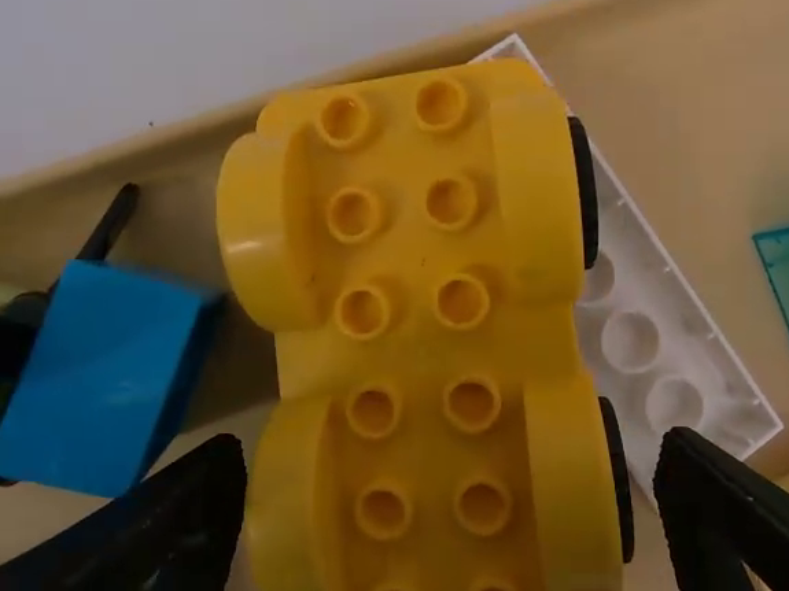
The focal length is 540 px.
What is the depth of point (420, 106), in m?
0.080
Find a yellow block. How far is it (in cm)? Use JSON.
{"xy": [398, 213], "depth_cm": 8.0}
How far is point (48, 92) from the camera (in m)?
0.114
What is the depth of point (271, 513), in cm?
7.0
